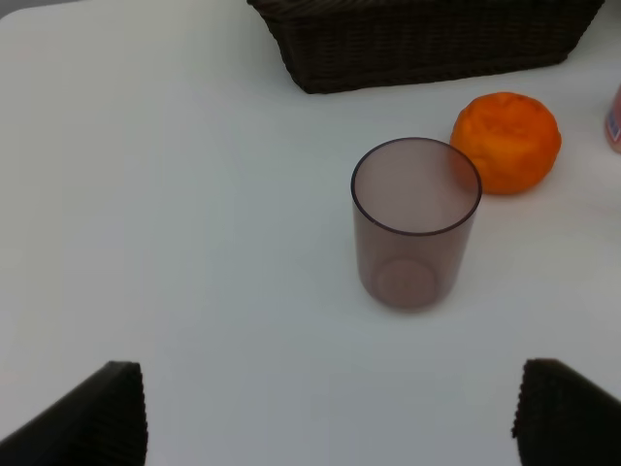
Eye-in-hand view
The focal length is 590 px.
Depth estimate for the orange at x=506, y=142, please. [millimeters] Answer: About 413 mm.
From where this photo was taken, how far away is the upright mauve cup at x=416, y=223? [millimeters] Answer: About 393 mm.
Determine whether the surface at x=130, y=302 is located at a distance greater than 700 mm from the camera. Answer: No.
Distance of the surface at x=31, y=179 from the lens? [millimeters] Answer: About 482 mm.
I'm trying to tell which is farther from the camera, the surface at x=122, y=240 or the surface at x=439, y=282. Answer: The surface at x=122, y=240.
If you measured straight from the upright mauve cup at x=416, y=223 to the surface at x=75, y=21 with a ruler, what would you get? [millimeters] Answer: About 420 mm.
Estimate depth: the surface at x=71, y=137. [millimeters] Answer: About 506 mm.
